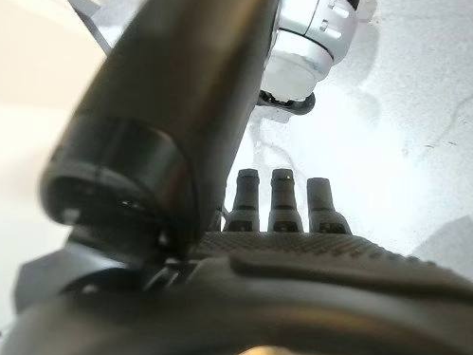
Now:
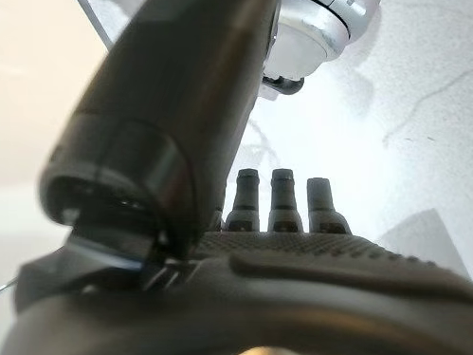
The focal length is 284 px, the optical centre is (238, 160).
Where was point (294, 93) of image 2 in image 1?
[306, 113]
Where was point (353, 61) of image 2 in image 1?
[360, 76]
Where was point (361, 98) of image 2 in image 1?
[373, 110]
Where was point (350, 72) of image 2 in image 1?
[359, 87]
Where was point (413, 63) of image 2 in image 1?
[422, 71]
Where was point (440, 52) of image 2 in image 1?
[448, 57]
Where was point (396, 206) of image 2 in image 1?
[426, 216]
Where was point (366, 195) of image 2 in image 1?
[392, 207]
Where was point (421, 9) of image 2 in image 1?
[422, 20]
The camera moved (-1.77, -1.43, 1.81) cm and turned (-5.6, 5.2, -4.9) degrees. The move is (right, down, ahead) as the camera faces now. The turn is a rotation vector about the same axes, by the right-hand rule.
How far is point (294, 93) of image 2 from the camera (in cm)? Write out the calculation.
Match in image 1: (306, 113)
Lens distortion: small
With the camera's turn undone = (306, 113) rotated by (5.6, -5.2, 4.9) degrees = (285, 90)
Shift in x = 285 - 294 = -9 px, too small to triangulate
Estimated depth ≈ 63.1 cm
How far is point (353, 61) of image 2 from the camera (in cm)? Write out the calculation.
Match in image 1: (360, 76)
Lens distortion: small
With the camera's turn undone = (360, 76) rotated by (5.6, -5.2, 4.9) degrees = (342, 58)
Shift in x = 342 - 353 = -11 px
Pixels from centre = 342 - 238 = 104 px
Depth = (focal length × move right - pixels from centre × move ahead) / shift = (284 × (-1.77) - 104 × 1.81) / (-11) = (-502.68 - 188.24) / (-11) = -690.92 / (-11) = 62.8 cm
